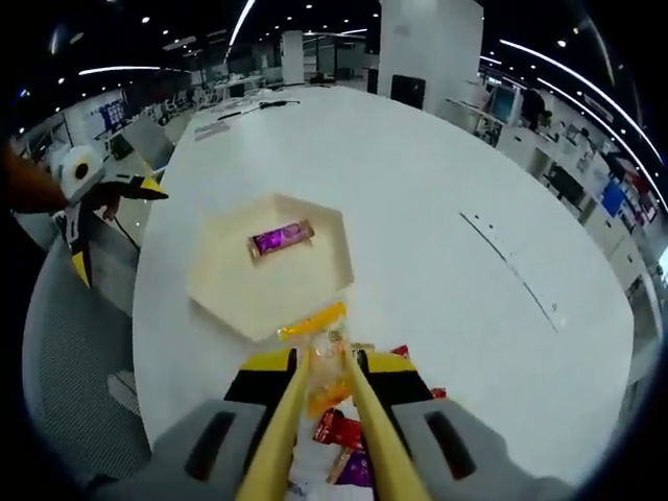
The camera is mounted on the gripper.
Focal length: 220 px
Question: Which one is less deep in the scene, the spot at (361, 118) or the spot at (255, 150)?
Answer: The spot at (255, 150)

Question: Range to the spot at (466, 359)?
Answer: 7.7 inches

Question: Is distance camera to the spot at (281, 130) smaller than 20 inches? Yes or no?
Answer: No

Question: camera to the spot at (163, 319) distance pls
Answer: 8.7 inches

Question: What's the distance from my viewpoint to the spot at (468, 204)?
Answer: 14.9 inches

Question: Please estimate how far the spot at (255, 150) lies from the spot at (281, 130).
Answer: 6.3 inches

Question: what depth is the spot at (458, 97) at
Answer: 67.9 inches

